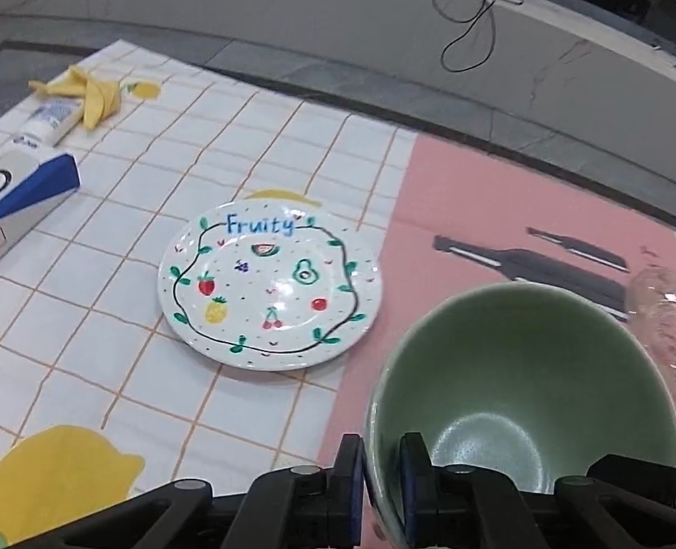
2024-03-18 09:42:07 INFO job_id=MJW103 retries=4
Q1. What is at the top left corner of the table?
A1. A crumpled yellow item beside a tube

Q2. Of the point at <89, 93> and pixel <384, 38>, which sits deeper in the scene? Reply in plain English.
A2. That would be pixel <384, 38>.

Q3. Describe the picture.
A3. A black gripper holds the rim of a green bowl over a table with a fruit-decorated plate on a white and pink covering.

Q4. Need depth of pixel <62, 336> from the camera. In inches, please. Reply in plain English.
A4. About 11.8 in from the camera.

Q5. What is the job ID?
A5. MJW103

Q6. Where along the depth axis is the cloth at <114, 343>, counting from the camera, in inches? Reply in plain English.
A6. 11.9 in.

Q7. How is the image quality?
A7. The scene is evenly lit but slightly soft, with some glare on the shiny surfaces.

Q8. So how far away from us is the green bowl at <530, 386> in this picture, in inches? Reply in plain English.
A8. The camera is 6.6 in from the green bowl at <530, 386>.

